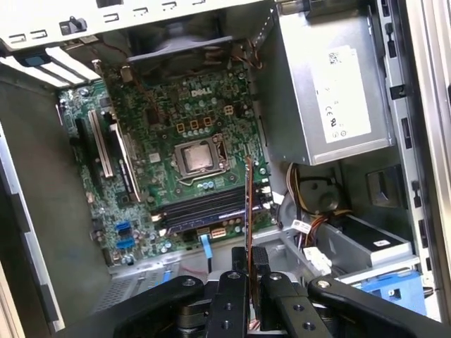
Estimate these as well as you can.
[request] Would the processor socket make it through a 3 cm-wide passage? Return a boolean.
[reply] false
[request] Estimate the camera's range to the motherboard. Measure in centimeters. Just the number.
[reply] 37.2
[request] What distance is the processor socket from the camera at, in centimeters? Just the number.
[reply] 37.1
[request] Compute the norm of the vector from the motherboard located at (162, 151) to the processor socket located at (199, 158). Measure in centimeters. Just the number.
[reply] 5.1
